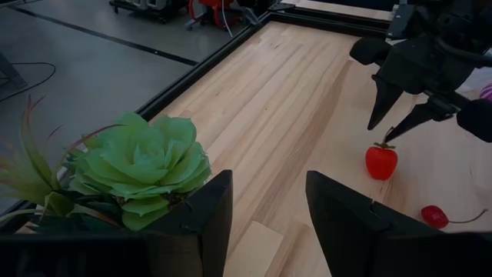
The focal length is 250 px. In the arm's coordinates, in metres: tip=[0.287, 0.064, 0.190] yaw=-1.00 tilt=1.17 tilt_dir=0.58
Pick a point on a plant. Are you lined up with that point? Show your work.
Plant: at (138, 166)
Going straight down, the gripper lands: below the image
Gap right in the image ≈ -0.086 m
Gap up in the image ≈ 0.045 m
Image right, in the arm's axes = (cos(yaw), sin(yaw)) = (cos(-1.00), sin(-1.00)) = (0.540, -0.841)
Image up, in the arm's axes = (-sin(yaw), cos(yaw)) = (0.841, 0.540)
Move = gap right × image right + gap up × image up = -0.086 × (0.540, -0.841) + 0.045 × (0.841, 0.540) = (-0.009, 0.097) m
Target = tip + move = (0.287, 0.064) + (-0.009, 0.097) = (0.278, 0.161) m
Distance to move = √((-0.009)² + 0.097²) = 0.097 m
Lined up (within 0.02 m)? 0.097 ≥ 0.02, so no
